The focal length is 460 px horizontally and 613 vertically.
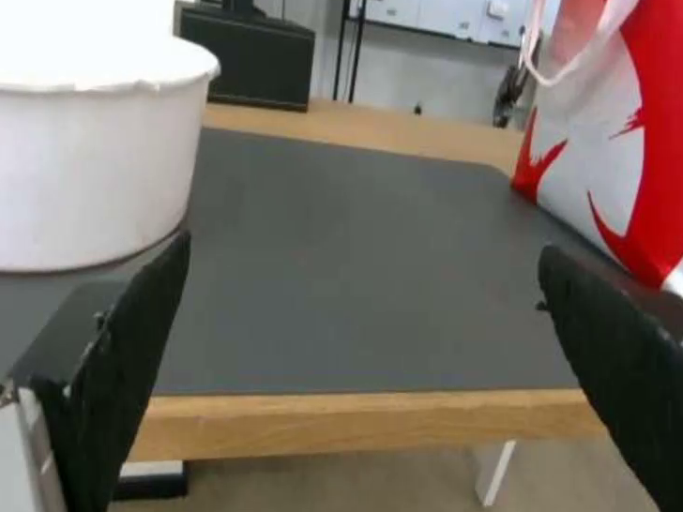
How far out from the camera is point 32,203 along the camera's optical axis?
25.3 centimetres

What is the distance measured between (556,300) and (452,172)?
1.642 feet

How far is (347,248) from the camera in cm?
38.1

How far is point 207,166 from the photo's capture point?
465mm

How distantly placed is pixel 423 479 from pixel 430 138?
2.957 ft

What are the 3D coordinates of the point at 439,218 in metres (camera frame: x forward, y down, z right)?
(0.471, -0.029, 0.100)

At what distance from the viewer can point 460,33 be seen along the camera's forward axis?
10.181 feet

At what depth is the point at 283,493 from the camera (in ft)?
4.10

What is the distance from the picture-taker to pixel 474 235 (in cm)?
45.0

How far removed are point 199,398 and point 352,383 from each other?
8.4 cm

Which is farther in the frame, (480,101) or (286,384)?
(480,101)

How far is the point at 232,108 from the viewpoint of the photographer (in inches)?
26.71

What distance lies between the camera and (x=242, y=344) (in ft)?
0.87

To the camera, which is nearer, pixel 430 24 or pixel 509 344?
pixel 509 344

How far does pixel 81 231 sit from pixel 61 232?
1.1cm

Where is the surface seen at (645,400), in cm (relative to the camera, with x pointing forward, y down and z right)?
(9.6, 2.3, 6.3)

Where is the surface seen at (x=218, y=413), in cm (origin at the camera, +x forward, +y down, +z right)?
(23.3, 6.1, -6.4)

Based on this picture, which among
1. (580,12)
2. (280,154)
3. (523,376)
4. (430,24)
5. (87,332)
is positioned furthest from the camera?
(430,24)

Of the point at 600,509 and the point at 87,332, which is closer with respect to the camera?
the point at 87,332

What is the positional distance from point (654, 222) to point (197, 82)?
37.9 cm

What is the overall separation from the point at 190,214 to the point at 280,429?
0.616 feet

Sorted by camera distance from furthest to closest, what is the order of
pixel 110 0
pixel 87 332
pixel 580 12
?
1. pixel 110 0
2. pixel 580 12
3. pixel 87 332

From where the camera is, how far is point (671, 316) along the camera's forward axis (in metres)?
0.10
